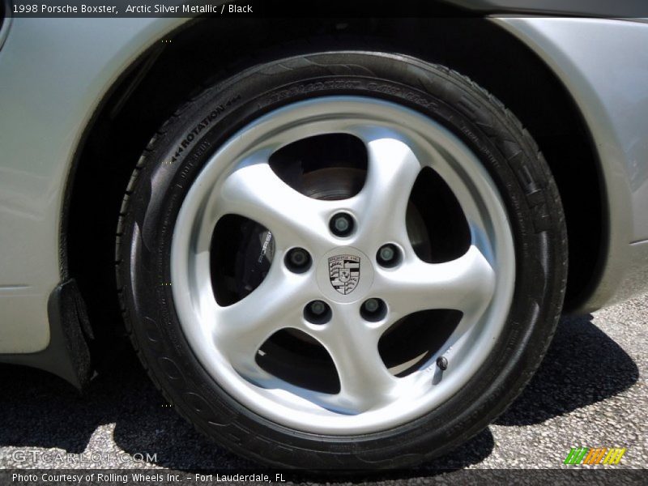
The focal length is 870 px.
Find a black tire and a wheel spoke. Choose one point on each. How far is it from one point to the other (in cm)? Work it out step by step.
Black tire: at (272, 94), depth ≈ 115.6 cm
Wheel spoke: at (439, 285), depth ≈ 121.1 cm
Offset in the image plane ≈ 34.4 cm
Depth offset = 121.1 - 115.6 = 5.5 cm
Total distance = √(offset in the image plane² + depth offset²) = √(34.4² + 5.5²) = 34.8 cm
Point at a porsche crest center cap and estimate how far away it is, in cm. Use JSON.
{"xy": [345, 274], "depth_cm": 119.2}
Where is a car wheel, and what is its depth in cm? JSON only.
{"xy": [340, 259], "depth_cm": 118.7}
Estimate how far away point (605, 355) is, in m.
1.57
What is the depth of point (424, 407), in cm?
121.8
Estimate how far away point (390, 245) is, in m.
1.20
